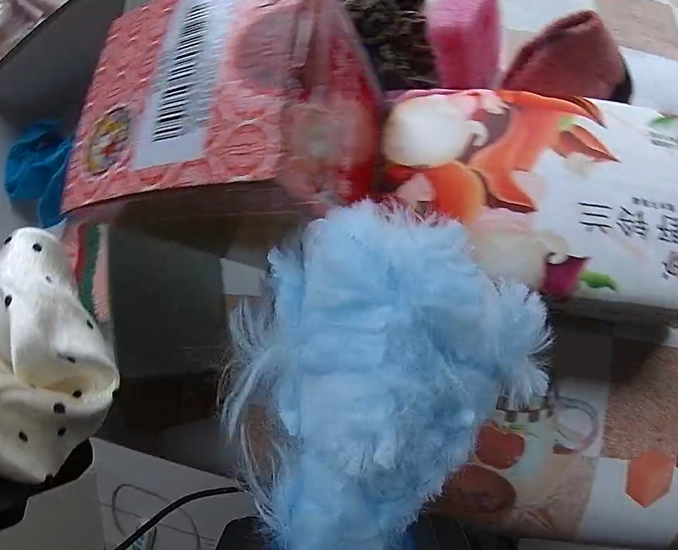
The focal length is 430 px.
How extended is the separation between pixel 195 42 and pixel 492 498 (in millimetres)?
232

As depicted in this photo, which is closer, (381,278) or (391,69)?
(381,278)

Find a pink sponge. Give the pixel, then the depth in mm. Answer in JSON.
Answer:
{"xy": [469, 28], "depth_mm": 170}

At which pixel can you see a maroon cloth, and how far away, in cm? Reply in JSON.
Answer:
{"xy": [570, 60], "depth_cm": 16.6}

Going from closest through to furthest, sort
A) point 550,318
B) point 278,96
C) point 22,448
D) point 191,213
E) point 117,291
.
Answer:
1. point 22,448
2. point 278,96
3. point 191,213
4. point 117,291
5. point 550,318

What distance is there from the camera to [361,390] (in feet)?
0.277

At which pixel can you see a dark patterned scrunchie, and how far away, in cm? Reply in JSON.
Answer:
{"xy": [381, 9], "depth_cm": 20.9}

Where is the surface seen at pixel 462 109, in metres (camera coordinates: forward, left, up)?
(0.170, -0.051, 0.072)

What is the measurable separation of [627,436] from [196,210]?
22.1 centimetres

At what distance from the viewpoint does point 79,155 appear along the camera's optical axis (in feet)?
0.380

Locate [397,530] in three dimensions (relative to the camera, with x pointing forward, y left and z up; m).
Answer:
(0.079, -0.013, -0.053)

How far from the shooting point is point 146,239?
0.200 m

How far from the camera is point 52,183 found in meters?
0.275

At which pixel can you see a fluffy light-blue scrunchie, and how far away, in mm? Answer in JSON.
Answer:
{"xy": [381, 368], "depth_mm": 85}

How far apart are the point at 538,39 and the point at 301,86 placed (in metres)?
0.151

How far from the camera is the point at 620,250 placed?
14.2 cm

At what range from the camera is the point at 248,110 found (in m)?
0.097

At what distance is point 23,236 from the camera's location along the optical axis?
8.5cm

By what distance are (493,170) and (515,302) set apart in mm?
81

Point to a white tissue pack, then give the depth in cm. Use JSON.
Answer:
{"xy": [620, 200], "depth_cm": 14.4}

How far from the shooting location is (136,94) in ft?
0.359

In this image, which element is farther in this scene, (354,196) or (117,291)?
(117,291)
